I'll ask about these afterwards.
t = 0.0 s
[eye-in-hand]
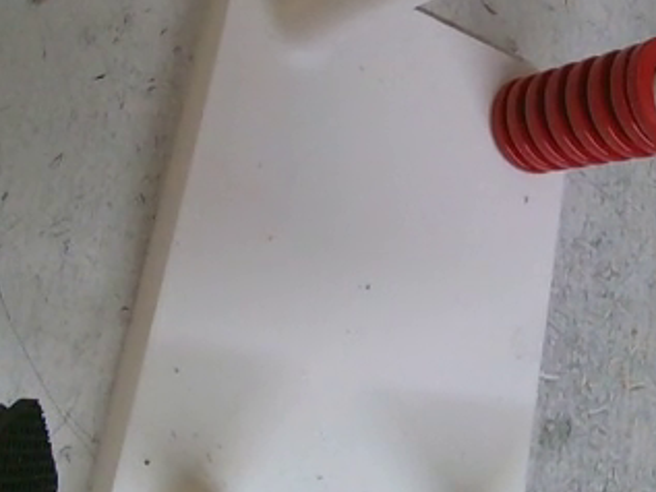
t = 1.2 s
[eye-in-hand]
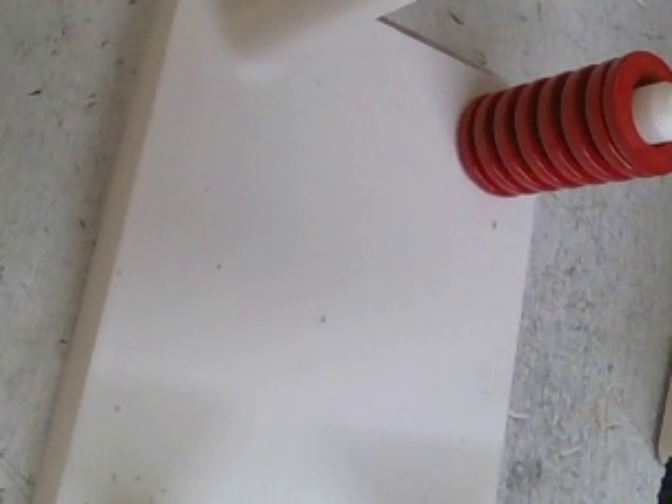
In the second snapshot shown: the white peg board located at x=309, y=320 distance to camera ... 0.205 metres
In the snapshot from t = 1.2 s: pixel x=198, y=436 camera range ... 0.188 metres
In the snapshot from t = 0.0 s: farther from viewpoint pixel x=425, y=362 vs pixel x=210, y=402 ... pixel x=425, y=362
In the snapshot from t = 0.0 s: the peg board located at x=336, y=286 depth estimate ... 0.203 metres
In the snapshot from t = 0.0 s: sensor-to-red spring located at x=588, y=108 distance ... 0.204 metres
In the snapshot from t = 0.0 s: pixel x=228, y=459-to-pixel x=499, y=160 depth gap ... 0.045 metres
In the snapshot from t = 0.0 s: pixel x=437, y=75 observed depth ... 0.222 metres
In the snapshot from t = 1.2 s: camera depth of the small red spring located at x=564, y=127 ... 0.206 metres
